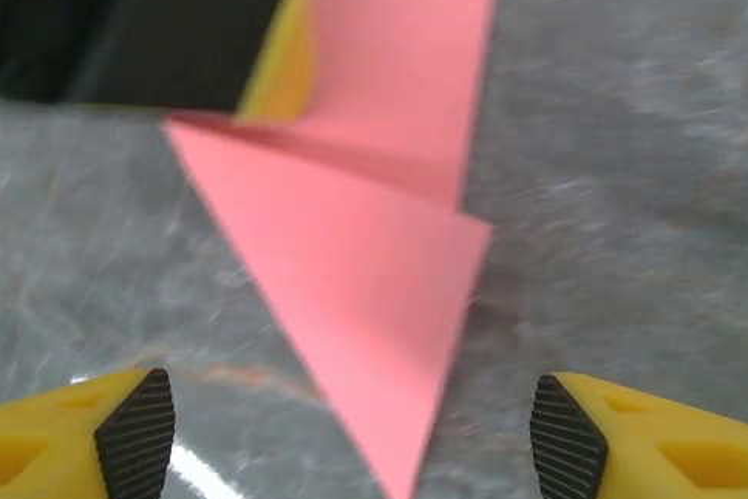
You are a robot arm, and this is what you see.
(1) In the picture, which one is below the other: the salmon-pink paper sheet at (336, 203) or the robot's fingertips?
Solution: the robot's fingertips
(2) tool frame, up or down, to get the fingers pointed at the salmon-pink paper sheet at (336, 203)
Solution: down
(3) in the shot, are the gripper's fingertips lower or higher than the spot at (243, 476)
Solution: higher
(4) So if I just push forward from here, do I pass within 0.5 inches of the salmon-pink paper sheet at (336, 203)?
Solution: no
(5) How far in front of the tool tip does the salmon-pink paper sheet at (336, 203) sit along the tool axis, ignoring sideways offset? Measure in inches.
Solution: approx. 4.2 inches
